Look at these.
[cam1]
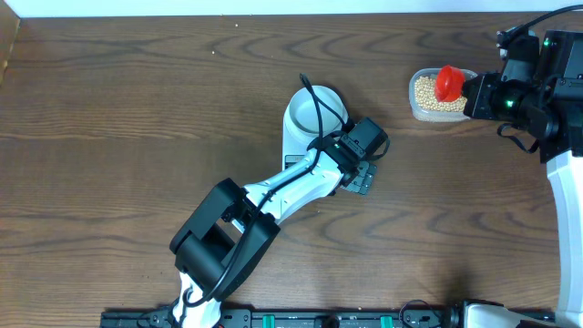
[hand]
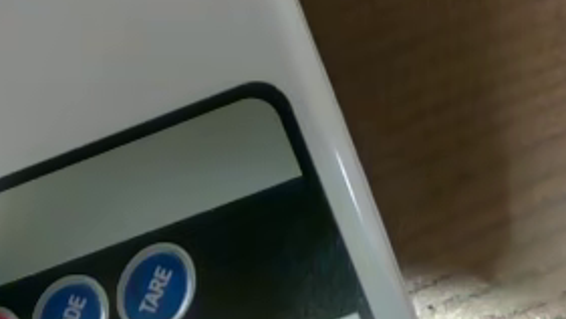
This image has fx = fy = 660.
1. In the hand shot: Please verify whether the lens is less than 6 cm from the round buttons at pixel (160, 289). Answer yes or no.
no
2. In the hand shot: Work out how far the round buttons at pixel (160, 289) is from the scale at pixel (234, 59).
3.6 cm
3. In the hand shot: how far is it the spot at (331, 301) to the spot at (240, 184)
2.3 cm
